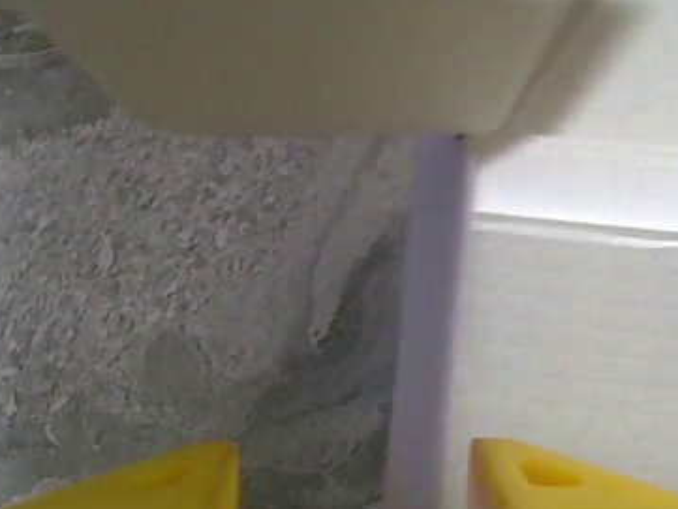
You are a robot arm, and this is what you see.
The distance from the camera to the spot at pixel (x=46, y=139) is 133 mm.
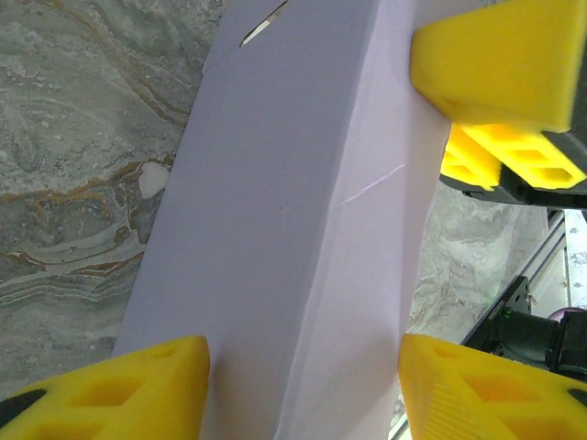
The distance from the camera to the spot at pixel (x=221, y=179) is 132 mm.
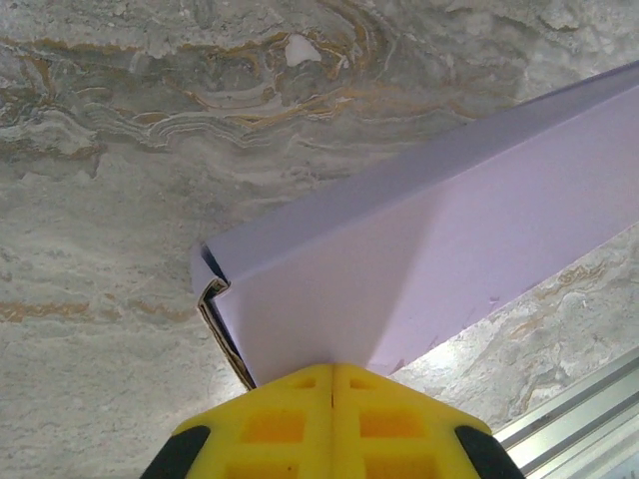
The distance from the camera to the spot at pixel (x=80, y=183) is 198 mm.
